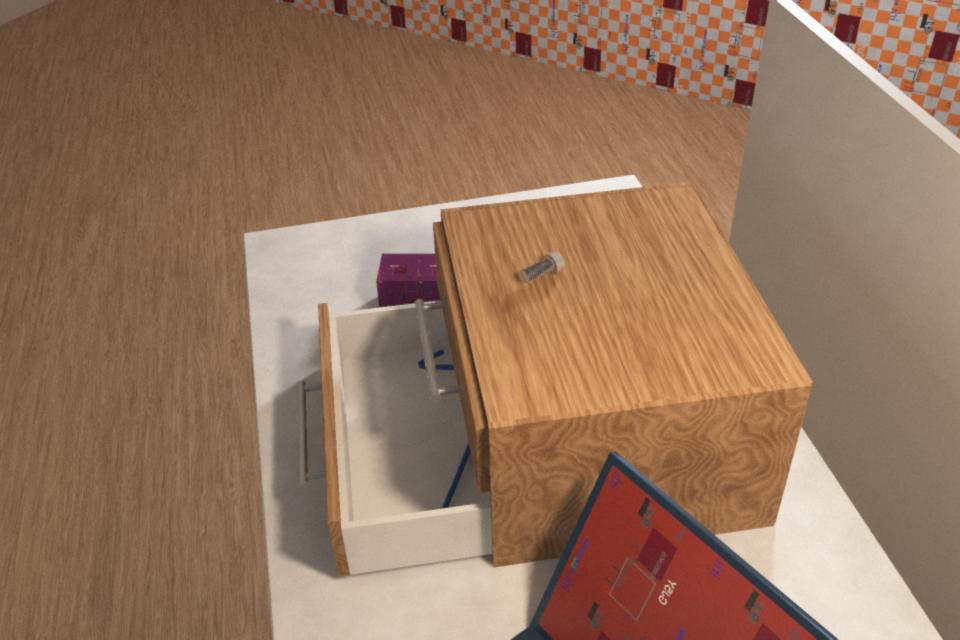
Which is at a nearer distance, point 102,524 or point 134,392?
point 102,524

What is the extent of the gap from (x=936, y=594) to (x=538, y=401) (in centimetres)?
76.5

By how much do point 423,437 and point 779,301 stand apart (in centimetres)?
76.8

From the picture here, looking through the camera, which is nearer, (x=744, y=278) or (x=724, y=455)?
(x=724, y=455)

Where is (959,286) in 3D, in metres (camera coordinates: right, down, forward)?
(0.587, -0.041, 1.189)

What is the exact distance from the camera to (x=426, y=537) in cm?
103.3

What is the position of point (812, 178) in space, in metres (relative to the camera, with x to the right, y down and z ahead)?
(0.510, -0.217, 1.490)

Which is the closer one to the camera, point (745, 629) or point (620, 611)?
point (745, 629)

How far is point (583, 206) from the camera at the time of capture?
1.204 metres

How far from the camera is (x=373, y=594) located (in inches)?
41.05

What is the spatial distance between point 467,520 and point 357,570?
136mm

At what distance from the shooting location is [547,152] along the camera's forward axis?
320.3 cm

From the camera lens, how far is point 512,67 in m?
3.686

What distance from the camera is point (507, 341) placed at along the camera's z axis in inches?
40.01

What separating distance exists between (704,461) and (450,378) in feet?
1.290

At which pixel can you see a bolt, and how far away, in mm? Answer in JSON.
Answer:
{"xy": [543, 267], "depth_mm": 1083}

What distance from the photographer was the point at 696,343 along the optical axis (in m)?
1.005

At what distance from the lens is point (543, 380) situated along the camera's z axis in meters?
0.970
